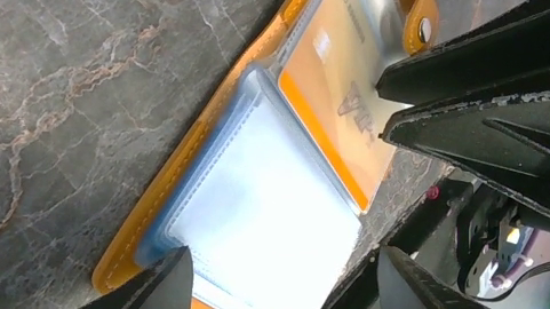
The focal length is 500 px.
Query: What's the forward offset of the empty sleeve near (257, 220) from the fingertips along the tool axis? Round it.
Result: 2 cm.
